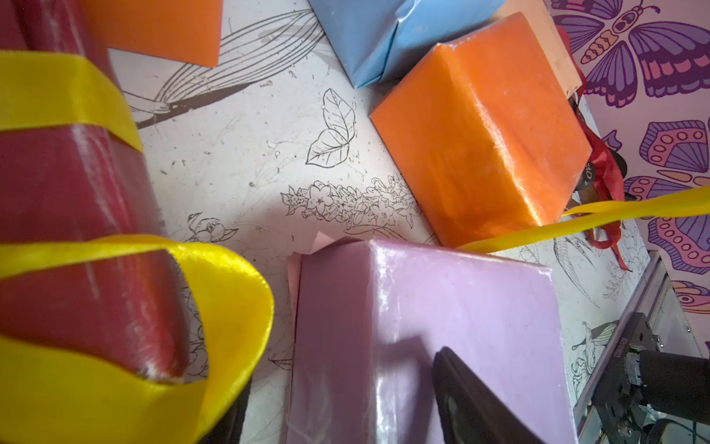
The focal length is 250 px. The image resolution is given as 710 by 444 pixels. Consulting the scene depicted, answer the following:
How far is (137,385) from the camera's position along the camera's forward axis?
0.181ft

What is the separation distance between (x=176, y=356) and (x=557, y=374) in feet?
0.562

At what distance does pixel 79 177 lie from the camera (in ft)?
0.193

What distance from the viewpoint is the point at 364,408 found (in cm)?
8.2

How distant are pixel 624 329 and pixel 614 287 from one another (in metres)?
0.053

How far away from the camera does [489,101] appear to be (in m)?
0.158

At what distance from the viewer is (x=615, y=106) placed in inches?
19.82

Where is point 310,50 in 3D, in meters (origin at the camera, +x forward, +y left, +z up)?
(0.195, 0.035, 0.126)

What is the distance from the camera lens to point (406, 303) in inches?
3.77

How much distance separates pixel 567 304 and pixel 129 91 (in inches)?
17.54

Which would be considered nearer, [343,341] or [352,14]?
[343,341]

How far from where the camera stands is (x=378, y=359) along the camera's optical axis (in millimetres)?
85

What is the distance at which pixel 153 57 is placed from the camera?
0.138 metres

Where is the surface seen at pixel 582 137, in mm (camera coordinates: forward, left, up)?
(221, -192, 67)

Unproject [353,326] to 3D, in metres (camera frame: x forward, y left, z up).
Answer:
(0.094, 0.001, -0.037)

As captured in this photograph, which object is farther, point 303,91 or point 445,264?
point 303,91

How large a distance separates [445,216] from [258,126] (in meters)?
0.150

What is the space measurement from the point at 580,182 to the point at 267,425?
0.434 metres

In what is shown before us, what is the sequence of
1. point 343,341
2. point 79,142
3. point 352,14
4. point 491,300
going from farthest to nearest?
point 352,14
point 491,300
point 343,341
point 79,142

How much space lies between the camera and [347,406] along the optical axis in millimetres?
89

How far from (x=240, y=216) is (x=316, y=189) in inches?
2.08

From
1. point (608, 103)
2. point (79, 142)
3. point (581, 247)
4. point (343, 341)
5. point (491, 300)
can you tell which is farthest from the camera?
point (608, 103)

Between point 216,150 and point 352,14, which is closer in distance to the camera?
point 216,150
